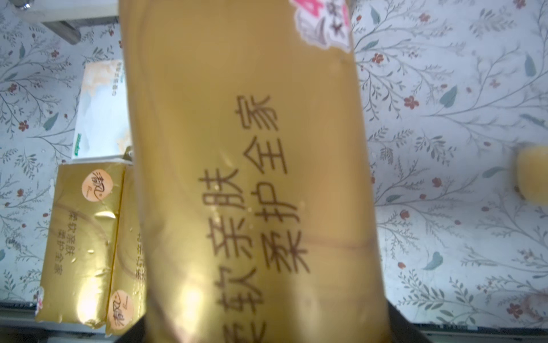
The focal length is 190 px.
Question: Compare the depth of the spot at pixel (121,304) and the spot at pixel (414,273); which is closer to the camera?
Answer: the spot at pixel (121,304)

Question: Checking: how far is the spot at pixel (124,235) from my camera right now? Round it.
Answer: 8 in

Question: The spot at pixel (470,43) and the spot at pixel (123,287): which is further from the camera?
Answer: the spot at pixel (470,43)

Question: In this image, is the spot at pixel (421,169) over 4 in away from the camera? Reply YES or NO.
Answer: YES

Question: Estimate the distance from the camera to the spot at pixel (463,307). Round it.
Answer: 9 in

